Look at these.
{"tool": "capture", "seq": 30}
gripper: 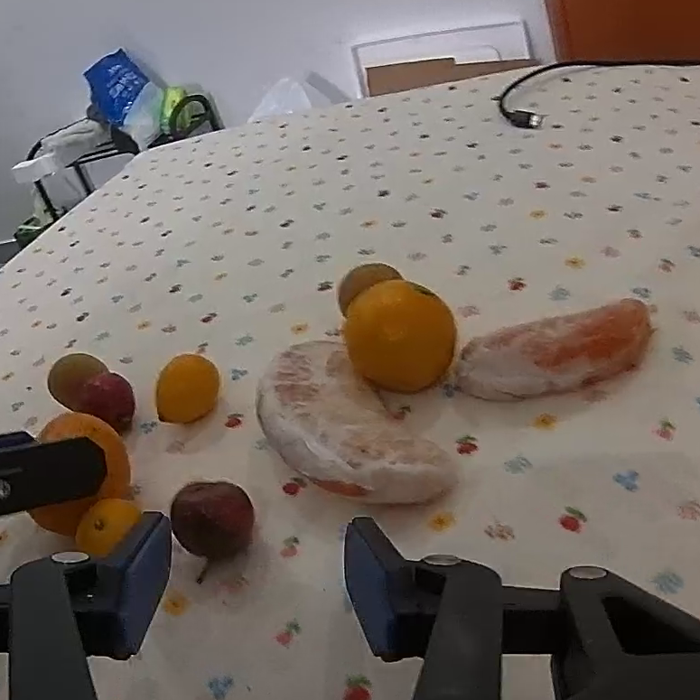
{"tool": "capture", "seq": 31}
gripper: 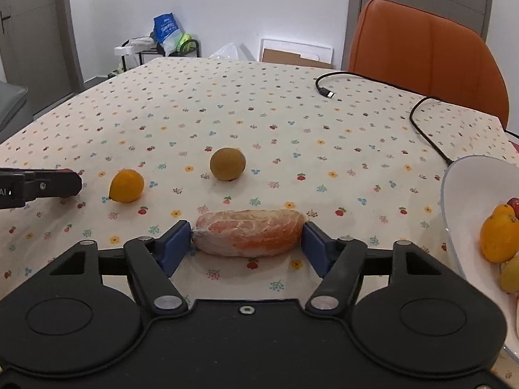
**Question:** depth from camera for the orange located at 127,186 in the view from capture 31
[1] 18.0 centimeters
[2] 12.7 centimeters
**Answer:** [1]

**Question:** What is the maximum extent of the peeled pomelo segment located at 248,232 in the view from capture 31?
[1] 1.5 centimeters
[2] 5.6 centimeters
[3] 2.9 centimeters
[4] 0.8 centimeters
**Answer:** [2]

